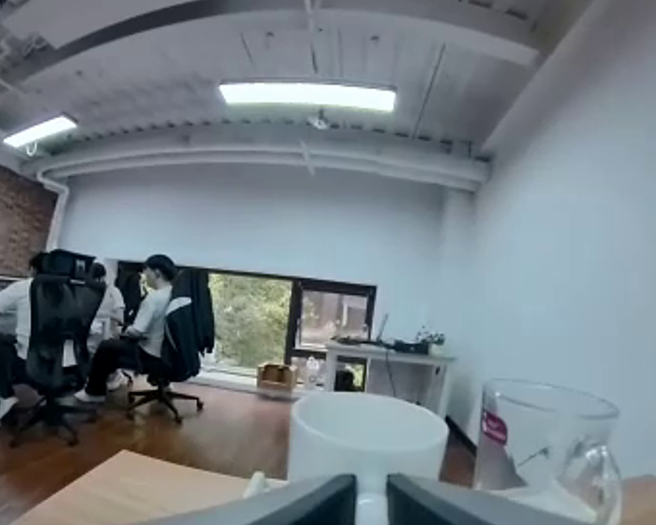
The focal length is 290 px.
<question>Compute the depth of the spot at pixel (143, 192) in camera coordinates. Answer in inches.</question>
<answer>155.1</answer>
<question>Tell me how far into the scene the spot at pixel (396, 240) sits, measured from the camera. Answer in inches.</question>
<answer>133.6</answer>
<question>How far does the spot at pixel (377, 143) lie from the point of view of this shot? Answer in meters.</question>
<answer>2.920</answer>
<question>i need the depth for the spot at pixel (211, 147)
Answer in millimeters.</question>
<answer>3296</answer>
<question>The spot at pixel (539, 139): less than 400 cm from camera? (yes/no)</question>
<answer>Yes</answer>
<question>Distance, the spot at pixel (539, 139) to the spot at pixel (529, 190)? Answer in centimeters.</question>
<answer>35.6</answer>
